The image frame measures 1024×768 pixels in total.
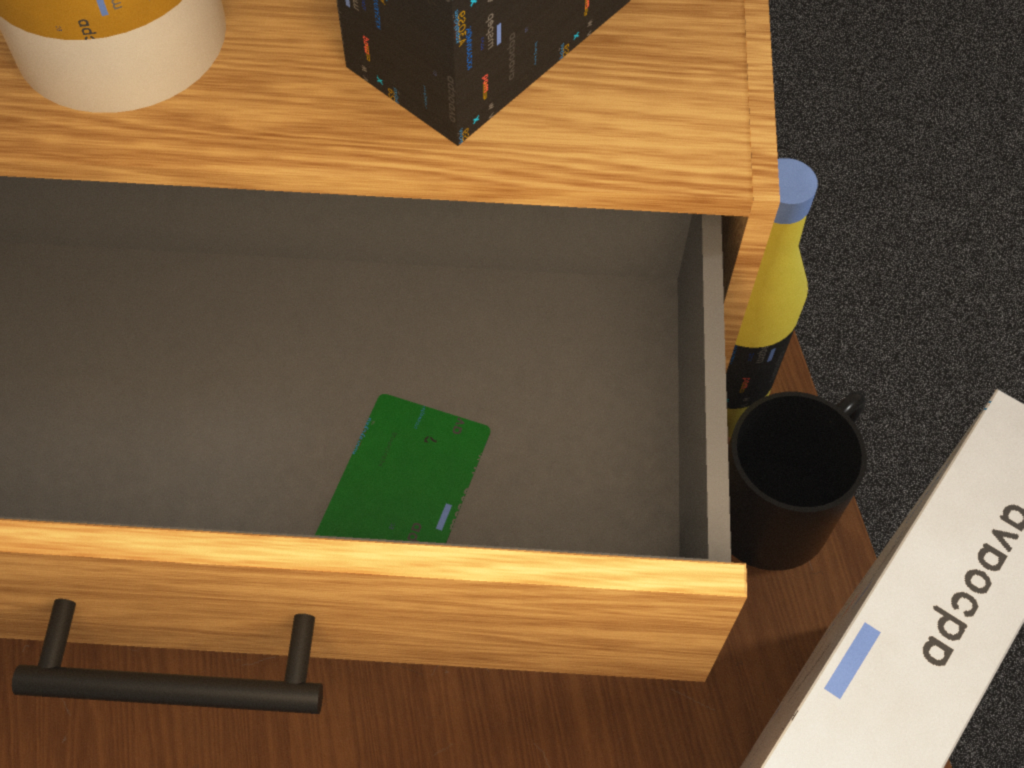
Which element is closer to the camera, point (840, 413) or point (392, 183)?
point (392, 183)

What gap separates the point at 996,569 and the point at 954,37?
1652 millimetres

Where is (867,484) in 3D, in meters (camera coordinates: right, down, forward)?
(0.440, 0.124, 1.542)

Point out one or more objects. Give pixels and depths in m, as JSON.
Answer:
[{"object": "card", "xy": [405, 474], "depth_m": 0.545}]

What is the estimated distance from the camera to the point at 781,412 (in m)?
0.76

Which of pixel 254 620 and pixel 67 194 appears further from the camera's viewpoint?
pixel 67 194

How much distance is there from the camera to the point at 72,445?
0.55 metres

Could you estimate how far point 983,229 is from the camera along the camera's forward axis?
173.9 cm

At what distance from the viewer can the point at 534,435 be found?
1.826 feet

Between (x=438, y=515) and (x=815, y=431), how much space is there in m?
0.32

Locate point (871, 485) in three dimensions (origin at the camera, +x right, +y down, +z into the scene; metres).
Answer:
(0.445, 0.126, 1.541)

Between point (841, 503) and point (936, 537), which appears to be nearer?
point (936, 537)

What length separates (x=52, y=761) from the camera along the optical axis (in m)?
0.72

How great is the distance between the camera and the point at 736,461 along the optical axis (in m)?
0.72

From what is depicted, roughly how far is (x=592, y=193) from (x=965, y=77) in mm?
1588

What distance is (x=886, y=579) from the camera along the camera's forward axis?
18.31 inches

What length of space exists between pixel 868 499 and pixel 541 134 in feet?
3.75

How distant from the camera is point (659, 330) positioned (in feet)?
1.92
